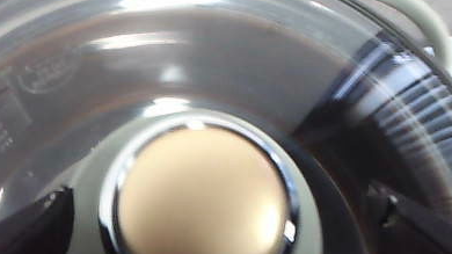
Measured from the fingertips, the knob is 18 millimeters away.
